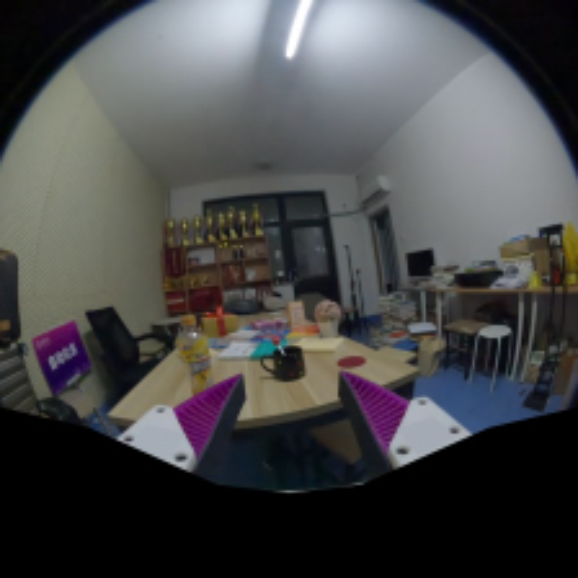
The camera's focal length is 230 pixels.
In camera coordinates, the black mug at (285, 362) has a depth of 0.58m.
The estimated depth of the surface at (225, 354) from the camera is 0.83m.
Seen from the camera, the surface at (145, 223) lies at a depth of 2.67m.
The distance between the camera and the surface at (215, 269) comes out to 3.61m.
